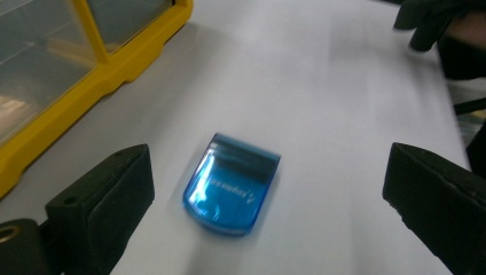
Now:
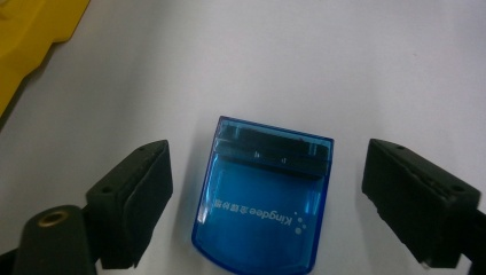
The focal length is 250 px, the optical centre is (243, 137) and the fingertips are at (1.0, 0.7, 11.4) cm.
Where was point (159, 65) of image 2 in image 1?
[185, 104]
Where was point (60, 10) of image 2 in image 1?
[134, 65]
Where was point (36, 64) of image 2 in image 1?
[111, 90]
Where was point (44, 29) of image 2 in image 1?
[123, 72]
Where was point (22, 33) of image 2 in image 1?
[112, 72]
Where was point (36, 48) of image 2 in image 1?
[115, 81]
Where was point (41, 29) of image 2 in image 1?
[122, 72]
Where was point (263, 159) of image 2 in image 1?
[236, 160]
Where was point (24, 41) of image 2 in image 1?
[111, 76]
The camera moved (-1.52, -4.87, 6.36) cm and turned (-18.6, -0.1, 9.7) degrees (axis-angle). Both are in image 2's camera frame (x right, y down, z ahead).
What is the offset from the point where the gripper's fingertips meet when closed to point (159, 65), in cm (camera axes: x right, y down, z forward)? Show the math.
Match in image 1: (185, 104)
Lens distortion: small
With the camera's turn undone = (185, 104) rotated by (18.6, 0.1, -9.7) degrees = (167, 27)
Disparity in y = 27 - 65 = -38 px
Pixels from centre = 27 - 137 = -110 px
Depth = (focal length * move down - pixels from centre * move ahead) / disparity = (250 * (-4.87) - (-110) * 6.36) / (-38) = (-1217.5 - (-699.6)) / (-38) = -517.9 / (-38) = 13.6 cm
Right of the camera = (x - centre x) * depth / focal length = (159 - 243) * 13.6 / 250 = -4.6 cm
Down from the camera = (y - centre y) * depth / focal length = (65 - 137) * 13.6 / 250 = -3.9 cm
Offset = (right, down, depth) - fingertips = (-4.6, -3.9, 13.6) - (1.0, 0.7, 11.4) = (-5.6, -4.6, 2.2) cm
Between the fingers? no
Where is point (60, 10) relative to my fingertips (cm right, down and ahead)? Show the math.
Match in image 1: (134, 65)
Lens distortion: small
With the camera's turn undone = (134, 65) rotated by (18.6, 0.1, -9.7) degrees = (98, -11)
Disparity in x = 98 - 60 = 38 px
Pixels from centre = 98 - 243 = -145 px
Depth = (focal length * move right - pixels from centre * move ahead) / disparity = (250 * (-1.52) - (-145) * 6.36) / 38 = (-380 - (-922.2)) / 38 = 542.2 / 38 = 14.3 cm
Right of the camera ≈ -10.6 cm
Down from the camera ≈ -7.4 cm
Offset = (right, down, depth) - fingertips = (-10.6, -7.4, 14.3) - (1.0, 0.7, 11.4) = (-11.6, -8.1, 2.9) cm
Between the fingers? no
